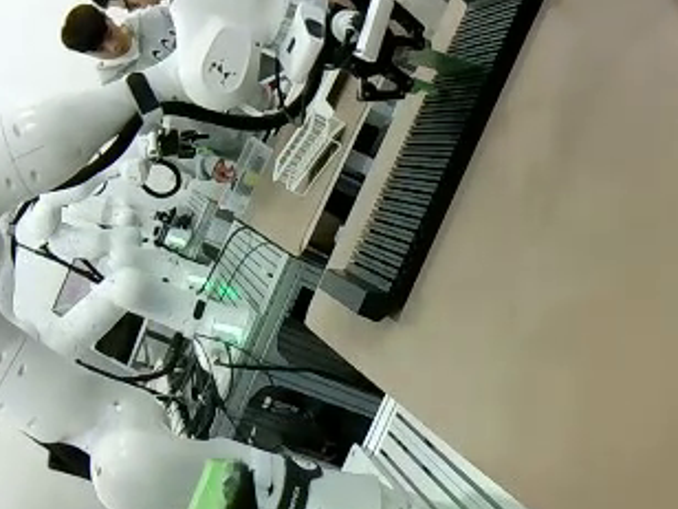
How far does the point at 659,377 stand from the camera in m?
0.491

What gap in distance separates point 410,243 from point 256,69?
27.4cm

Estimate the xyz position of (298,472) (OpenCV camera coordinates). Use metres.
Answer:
(-0.058, 0.288, 1.029)

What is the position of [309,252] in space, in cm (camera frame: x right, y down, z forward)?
(-7.9, -0.6, 209.3)

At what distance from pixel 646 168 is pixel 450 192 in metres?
0.332

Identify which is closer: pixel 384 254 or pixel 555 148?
pixel 555 148

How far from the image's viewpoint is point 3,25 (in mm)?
4786

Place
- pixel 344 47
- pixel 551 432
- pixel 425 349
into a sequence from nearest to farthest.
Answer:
pixel 551 432, pixel 425 349, pixel 344 47

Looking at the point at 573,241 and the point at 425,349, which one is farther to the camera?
the point at 425,349

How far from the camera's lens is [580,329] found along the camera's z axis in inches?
23.44

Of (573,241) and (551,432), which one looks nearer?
(551,432)

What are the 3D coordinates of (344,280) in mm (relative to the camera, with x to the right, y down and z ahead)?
(6, 33, 988)

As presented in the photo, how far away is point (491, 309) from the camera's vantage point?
73.3 cm

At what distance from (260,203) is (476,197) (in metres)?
1.881

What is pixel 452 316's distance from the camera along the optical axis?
0.795 m

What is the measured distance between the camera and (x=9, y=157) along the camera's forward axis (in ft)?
3.051

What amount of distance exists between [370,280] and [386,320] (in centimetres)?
5.2

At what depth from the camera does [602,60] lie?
0.724m

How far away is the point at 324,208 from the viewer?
206.1 centimetres

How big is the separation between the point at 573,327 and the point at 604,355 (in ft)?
0.165

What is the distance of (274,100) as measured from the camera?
961 millimetres

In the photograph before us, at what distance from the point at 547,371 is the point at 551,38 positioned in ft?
1.351

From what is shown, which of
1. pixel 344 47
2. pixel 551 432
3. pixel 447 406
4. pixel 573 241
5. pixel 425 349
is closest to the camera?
pixel 551 432
